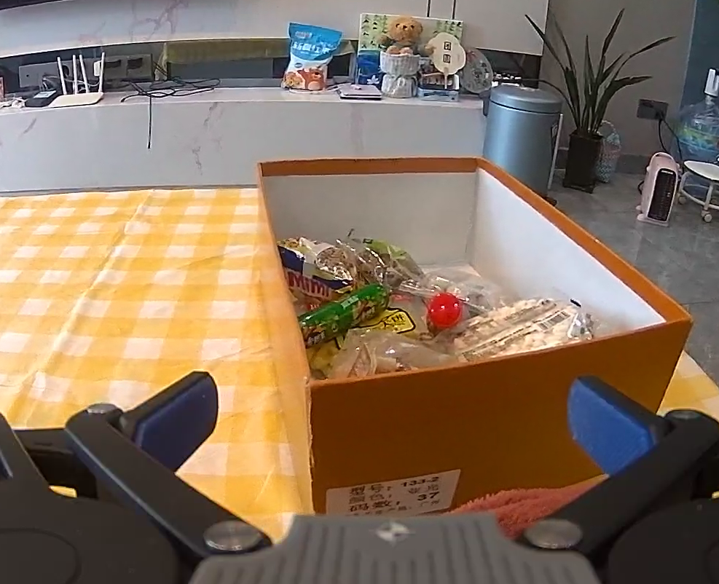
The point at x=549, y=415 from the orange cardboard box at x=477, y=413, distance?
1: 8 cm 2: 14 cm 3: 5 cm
3
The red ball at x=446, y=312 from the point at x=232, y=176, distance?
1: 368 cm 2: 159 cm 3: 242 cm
2
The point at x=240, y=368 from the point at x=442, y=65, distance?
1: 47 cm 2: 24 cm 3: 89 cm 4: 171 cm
4
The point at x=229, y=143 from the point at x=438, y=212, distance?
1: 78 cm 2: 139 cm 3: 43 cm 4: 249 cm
2
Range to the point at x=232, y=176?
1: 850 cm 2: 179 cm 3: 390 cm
2
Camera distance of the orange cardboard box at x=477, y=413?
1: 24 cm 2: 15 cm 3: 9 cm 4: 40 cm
1
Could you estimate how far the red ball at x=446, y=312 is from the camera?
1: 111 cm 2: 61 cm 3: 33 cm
3
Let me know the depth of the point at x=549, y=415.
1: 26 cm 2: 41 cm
1
